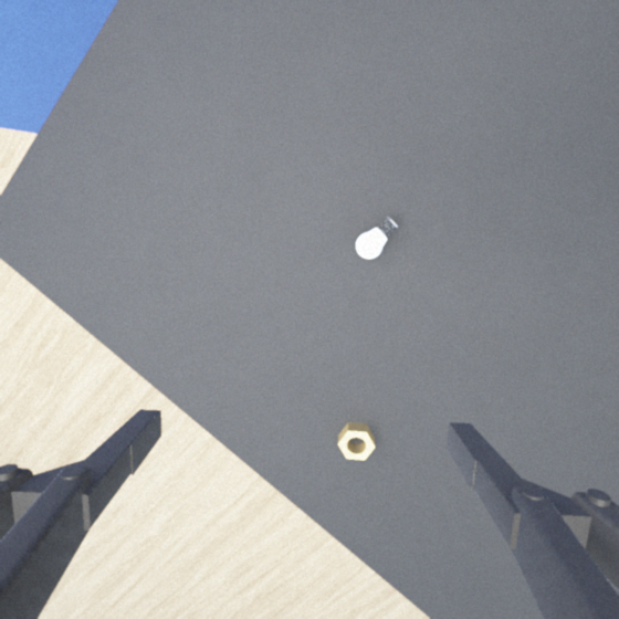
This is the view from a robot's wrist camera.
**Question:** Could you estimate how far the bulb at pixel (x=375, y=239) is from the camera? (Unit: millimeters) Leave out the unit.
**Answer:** 362

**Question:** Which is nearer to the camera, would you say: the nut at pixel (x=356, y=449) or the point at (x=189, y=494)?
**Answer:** nut at pixel (x=356, y=449)

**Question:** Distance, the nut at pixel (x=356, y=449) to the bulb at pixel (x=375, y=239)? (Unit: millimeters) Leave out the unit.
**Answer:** 220

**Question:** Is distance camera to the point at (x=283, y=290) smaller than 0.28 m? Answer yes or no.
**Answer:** no

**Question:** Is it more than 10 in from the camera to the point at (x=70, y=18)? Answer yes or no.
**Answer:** yes

